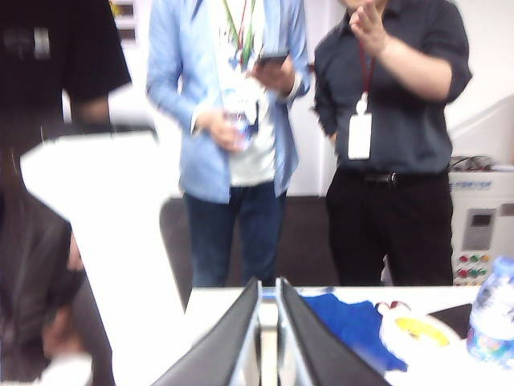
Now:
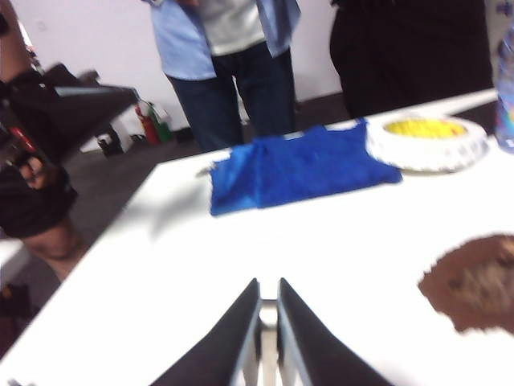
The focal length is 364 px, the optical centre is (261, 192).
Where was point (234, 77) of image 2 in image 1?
[239, 202]
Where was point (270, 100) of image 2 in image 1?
[265, 225]
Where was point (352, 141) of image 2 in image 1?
[367, 323]
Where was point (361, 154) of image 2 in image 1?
[376, 342]
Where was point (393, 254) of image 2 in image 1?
out of view
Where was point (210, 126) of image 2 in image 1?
[210, 239]
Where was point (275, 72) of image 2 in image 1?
[274, 205]
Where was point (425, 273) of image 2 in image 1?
out of view
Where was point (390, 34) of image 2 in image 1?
[375, 208]
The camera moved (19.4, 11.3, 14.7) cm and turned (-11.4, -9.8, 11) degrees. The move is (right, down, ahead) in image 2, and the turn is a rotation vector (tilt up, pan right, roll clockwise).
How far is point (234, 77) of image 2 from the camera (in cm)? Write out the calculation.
In image 1: (239, 202)
Lens distortion: small
Corrected for the turn = (239, 202) rotated by (11.4, 9.8, -11) degrees = (297, 127)
Parallax in x = 297 - 234 = 63 px
Pixels from centre = 297 - 261 = 36 px
Depth = (focal length * move right - pixels from centre * move ahead) / parallax = (364 * 19.4 - 36 * 14.7) / 63 = (7061.6 - 529.2) / 63 = 6532.4 / 63 = 103.7 cm
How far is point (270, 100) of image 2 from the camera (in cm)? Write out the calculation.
In image 1: (265, 225)
Lens distortion: small
Corrected for the turn = (265, 225) rotated by (11.4, 9.8, -11) degrees = (327, 145)
Parallax in x = 327 - 270 = 57 px
Pixels from centre = 327 - 261 = 66 px
Depth = (focal length * move right - pixels from centre * move ahead) / parallax = (364 * 19.4 - 66 * 14.7) / 57 = (7061.6 - 970.2) / 57 = 6091.4 / 57 = 106.9 cm
